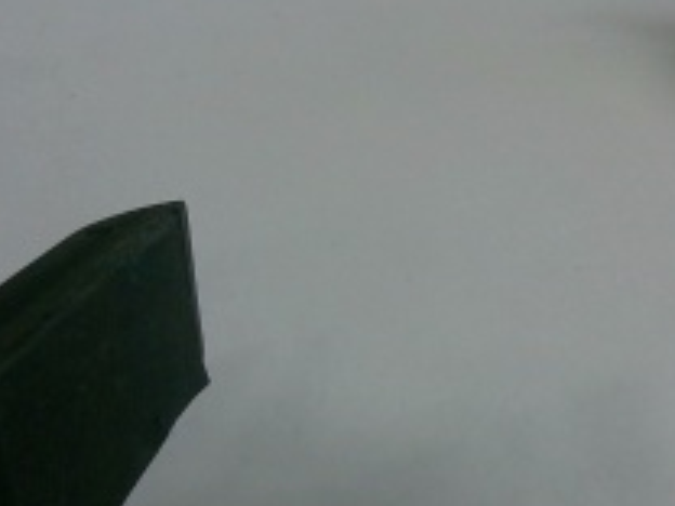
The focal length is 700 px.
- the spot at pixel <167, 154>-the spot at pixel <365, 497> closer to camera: the spot at pixel <365, 497>
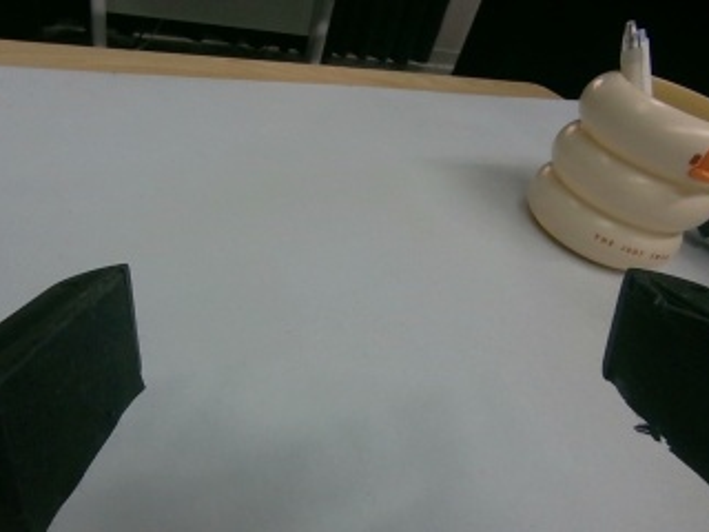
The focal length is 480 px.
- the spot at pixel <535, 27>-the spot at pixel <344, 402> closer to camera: the spot at pixel <344, 402>
